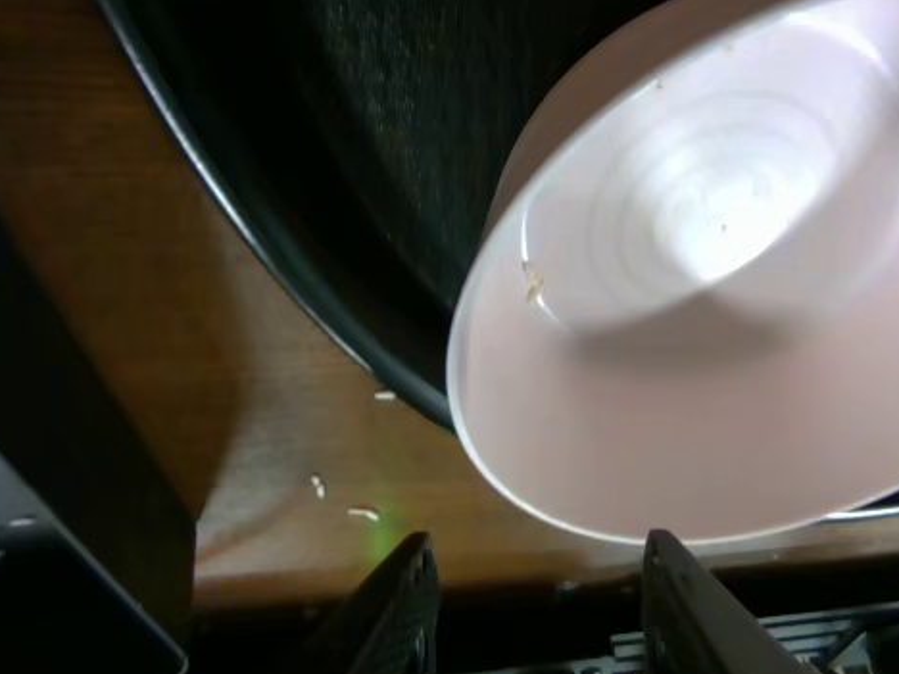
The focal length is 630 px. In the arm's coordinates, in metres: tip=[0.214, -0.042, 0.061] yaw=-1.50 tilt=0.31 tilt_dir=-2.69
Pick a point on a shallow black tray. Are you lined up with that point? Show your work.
Shallow black tray: at (344, 102)
Going straight down, the gripper lands at: (521, 409)
Offset right in the picture ≈ -0.028 m
Offset up in the picture ≈ 0.045 m
Picture right, in the arm's axes = (cos(yaw), sin(yaw)) = (cos(-1.50), sin(-1.50)) = (0.071, -0.997)
Picture up, in the arm's axes = (-sin(yaw), cos(yaw)) = (0.997, 0.071)
Move = offset right * picture right + offset up * picture up = -0.028 * (0.071, -0.997) + 0.045 * (0.997, 0.071) = (0.043, 0.031) m
New position = tip + move = (0.214, -0.042) + (0.043, 0.031) = (0.257, -0.011) m
Length of the move = sqrt(0.043^2 + 0.031^2) = 0.053 m
Lined up (within 0.02 m)? 0.053 >= 0.02, so no
